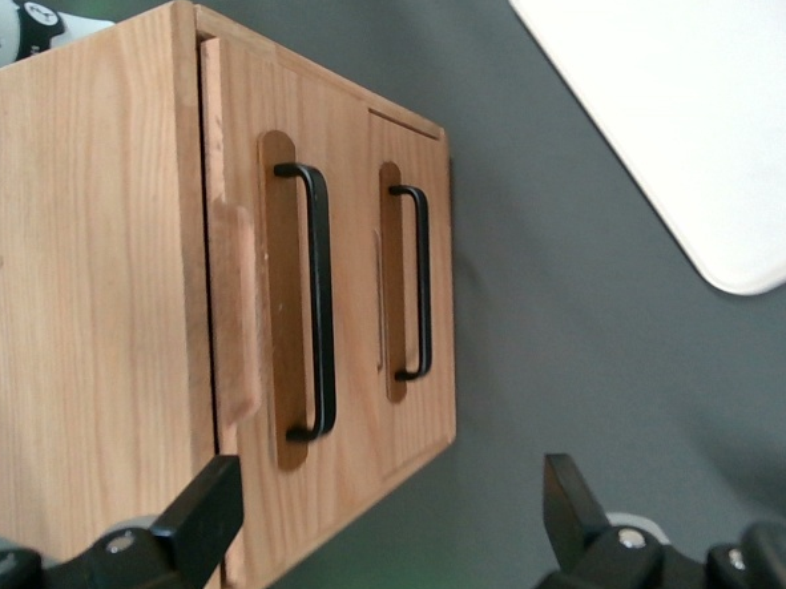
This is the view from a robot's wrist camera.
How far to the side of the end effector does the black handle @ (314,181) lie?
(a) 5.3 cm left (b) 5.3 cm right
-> a
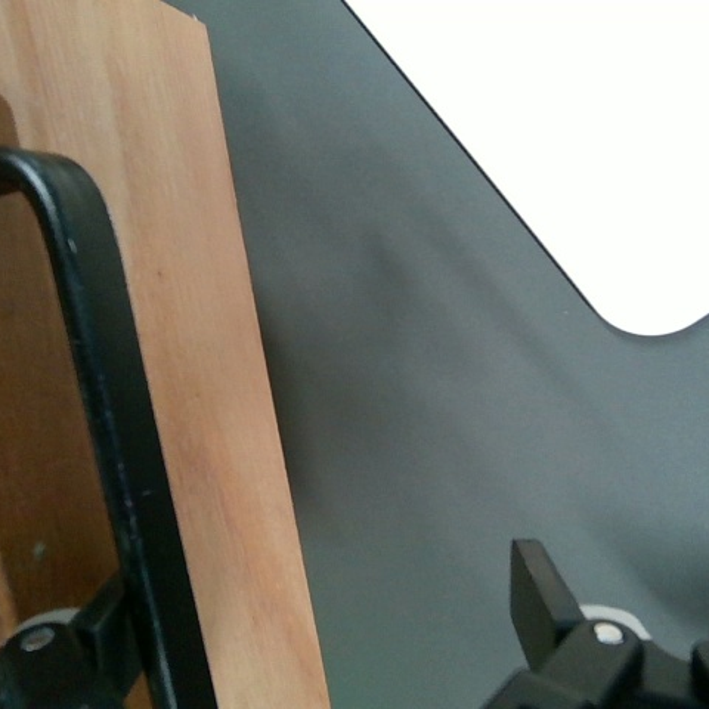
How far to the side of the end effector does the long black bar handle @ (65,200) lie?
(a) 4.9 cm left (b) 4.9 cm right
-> a
